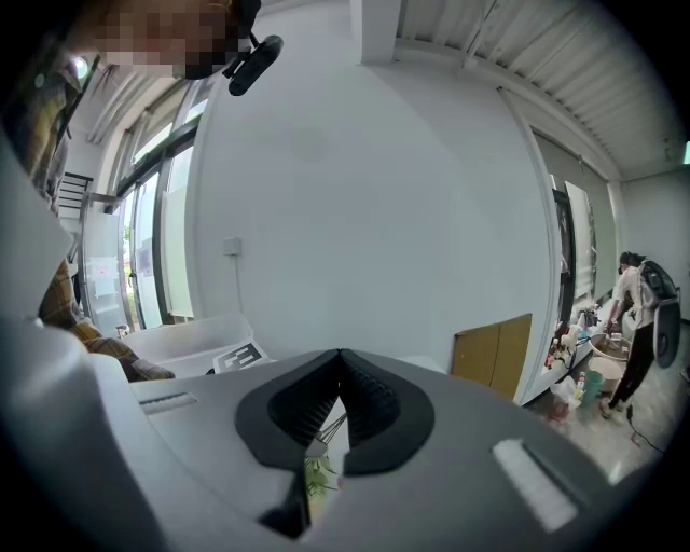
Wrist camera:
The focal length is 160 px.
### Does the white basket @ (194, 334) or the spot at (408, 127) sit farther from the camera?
Farther: the spot at (408, 127)

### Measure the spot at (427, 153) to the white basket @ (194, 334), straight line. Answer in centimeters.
Around 117 centimeters.

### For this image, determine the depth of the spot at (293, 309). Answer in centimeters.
It's about 73 centimeters away.

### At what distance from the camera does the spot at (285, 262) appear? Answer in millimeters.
Around 719 millimeters.

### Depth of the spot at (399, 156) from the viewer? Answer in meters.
0.63 meters, roughly.

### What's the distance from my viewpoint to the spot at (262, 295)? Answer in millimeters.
Estimated at 741 millimeters.

